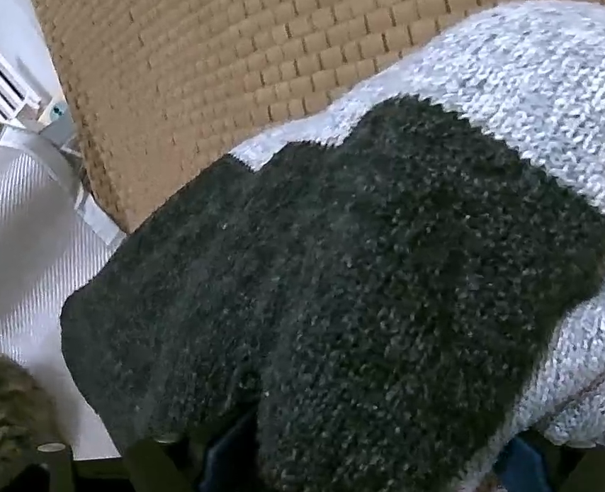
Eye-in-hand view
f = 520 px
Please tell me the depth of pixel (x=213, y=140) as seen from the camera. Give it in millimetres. 402
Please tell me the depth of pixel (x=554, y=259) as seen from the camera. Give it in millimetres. 90
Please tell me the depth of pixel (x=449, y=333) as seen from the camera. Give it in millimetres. 94
